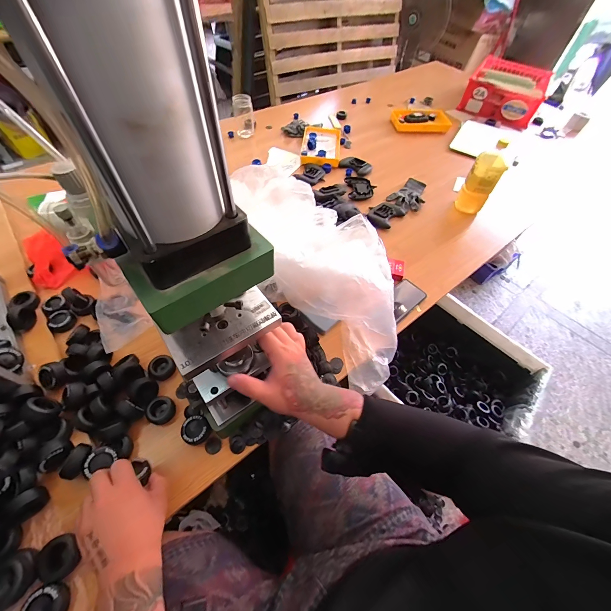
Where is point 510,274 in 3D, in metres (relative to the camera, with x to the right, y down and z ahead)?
(1.231, -0.186, 1.698)

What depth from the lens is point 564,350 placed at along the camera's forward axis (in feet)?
4.68

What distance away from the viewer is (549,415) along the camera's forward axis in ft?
4.18

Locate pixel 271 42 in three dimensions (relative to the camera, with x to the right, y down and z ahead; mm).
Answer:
(-219, -1671, 1805)

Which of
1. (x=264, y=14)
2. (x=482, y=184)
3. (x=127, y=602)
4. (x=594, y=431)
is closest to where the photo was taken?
(x=127, y=602)

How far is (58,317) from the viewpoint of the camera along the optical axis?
2.075 ft

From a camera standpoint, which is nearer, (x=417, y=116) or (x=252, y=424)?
(x=252, y=424)

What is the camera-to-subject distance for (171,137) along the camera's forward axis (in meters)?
0.17

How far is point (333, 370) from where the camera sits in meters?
0.61

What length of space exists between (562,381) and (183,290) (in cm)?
181.2

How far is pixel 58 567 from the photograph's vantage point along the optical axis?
390mm

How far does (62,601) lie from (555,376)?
1.86m

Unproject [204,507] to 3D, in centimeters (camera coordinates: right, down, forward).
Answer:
(-36.6, 73.1, 102.7)

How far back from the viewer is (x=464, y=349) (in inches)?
45.88

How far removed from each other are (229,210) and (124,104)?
97 mm

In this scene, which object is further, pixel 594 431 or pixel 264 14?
pixel 264 14

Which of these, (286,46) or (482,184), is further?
(286,46)

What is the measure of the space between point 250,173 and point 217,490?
3.580 ft

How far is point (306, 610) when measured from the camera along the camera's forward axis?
403 mm

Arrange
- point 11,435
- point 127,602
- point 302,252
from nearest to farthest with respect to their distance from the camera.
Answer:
point 127,602 → point 11,435 → point 302,252

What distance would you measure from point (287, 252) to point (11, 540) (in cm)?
67.5

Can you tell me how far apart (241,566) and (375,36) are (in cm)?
293.6

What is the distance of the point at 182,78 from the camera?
0.16m
